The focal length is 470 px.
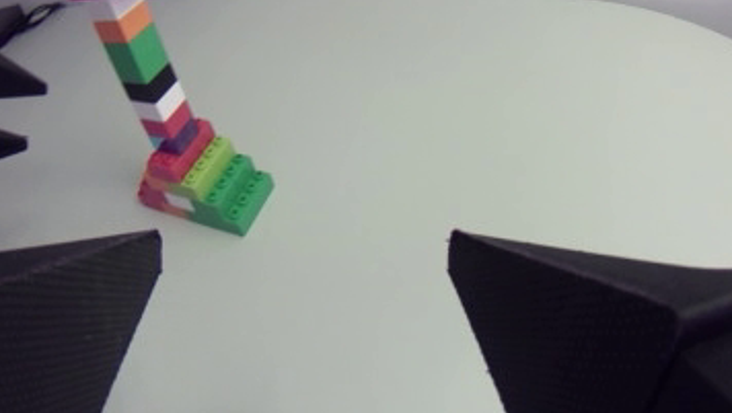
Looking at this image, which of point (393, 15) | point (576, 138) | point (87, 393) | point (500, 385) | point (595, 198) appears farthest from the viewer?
point (393, 15)

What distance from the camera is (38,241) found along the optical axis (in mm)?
423

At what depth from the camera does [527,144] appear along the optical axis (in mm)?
438

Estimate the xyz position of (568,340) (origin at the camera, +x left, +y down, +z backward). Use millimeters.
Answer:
(-34, 24, -72)

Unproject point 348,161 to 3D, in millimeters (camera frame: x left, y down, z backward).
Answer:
(17, -44, -453)

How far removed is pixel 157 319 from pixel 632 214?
1.367 feet

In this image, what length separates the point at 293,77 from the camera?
0.551m

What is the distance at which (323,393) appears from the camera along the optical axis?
31.4 cm

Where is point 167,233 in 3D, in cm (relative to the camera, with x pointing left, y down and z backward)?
(18.6, 3.0, -41.8)

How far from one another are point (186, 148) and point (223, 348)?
0.555ft

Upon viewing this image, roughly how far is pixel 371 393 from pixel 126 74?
294 millimetres

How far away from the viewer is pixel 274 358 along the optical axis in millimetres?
333

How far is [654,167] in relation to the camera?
0.396m

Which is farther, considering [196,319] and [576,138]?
[576,138]

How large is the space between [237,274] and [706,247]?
411 millimetres

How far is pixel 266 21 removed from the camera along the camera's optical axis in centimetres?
65.3

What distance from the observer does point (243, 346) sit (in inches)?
13.47

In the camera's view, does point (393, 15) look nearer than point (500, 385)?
No

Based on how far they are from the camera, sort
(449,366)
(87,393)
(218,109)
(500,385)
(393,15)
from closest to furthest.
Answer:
(87,393)
(500,385)
(449,366)
(218,109)
(393,15)

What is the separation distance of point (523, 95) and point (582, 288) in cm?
45.5

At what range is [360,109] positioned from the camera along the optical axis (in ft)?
1.638

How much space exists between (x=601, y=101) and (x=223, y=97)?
445mm

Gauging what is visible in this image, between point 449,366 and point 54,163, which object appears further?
point 54,163
